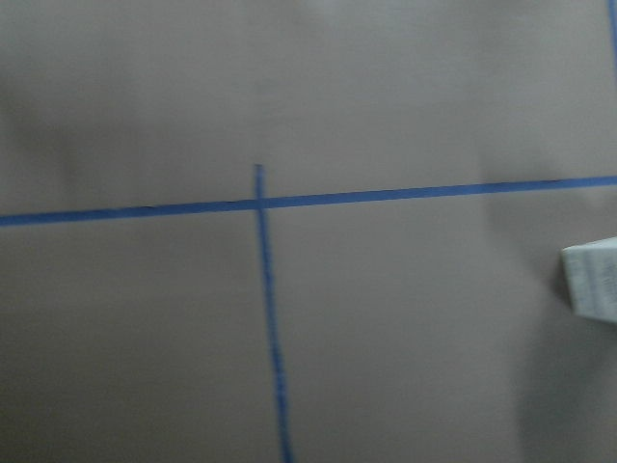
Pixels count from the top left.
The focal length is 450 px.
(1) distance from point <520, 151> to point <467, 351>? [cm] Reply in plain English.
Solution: The 3D distance between point <520, 151> and point <467, 351> comes to 21.1 cm.
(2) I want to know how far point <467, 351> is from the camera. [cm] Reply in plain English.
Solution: The distance from the camera to point <467, 351> is 44.7 cm.
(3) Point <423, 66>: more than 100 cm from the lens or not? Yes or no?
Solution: no
